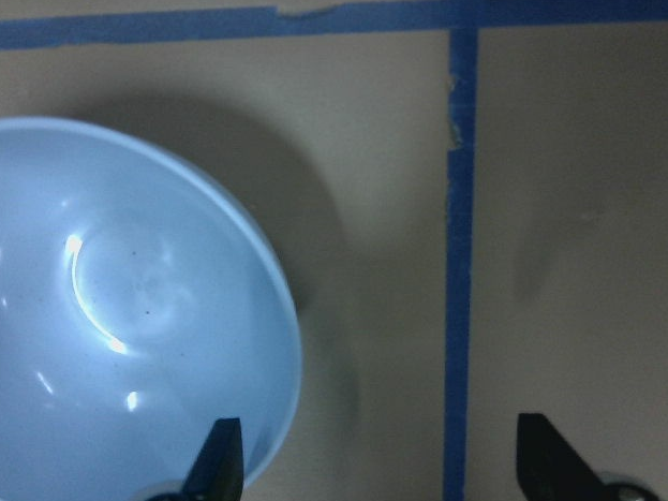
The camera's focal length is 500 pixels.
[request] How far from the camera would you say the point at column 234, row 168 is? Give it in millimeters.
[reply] 177 millimetres
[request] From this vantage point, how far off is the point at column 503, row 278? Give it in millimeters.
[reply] 189 millimetres
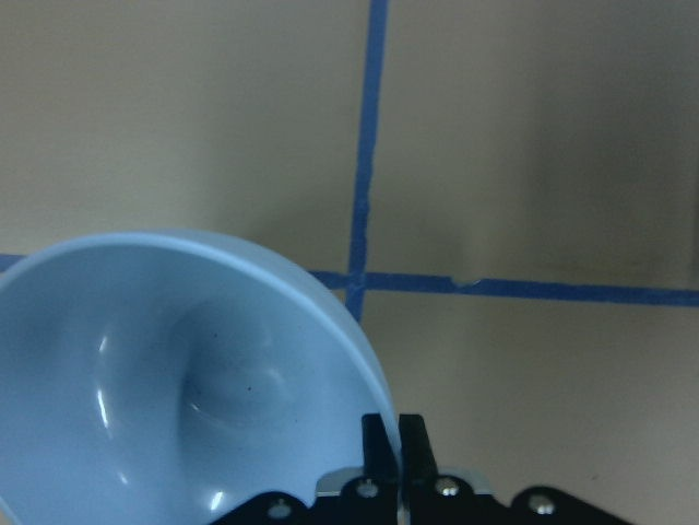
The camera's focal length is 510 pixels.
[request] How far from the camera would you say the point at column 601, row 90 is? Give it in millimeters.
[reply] 267 millimetres
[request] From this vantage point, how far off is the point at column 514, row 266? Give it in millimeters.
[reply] 280 millimetres
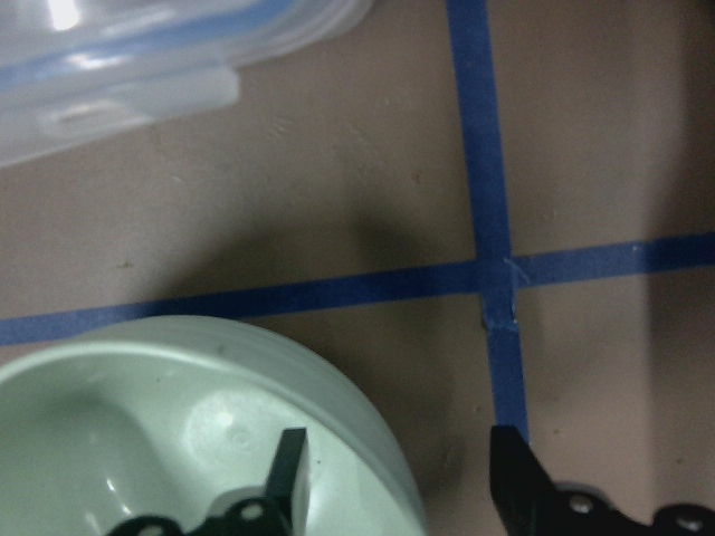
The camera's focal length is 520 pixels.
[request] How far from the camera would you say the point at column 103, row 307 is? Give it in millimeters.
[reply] 175 millimetres
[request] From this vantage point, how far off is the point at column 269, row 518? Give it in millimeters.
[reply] 109 millimetres
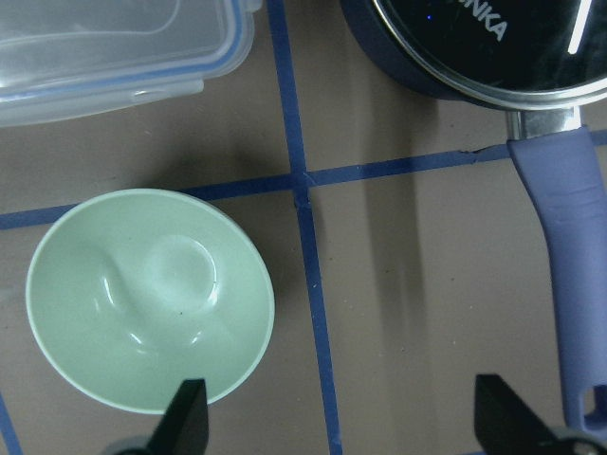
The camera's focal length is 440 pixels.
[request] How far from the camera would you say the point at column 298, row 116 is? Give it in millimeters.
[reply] 275 millimetres
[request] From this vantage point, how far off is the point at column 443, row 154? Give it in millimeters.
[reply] 285 millimetres
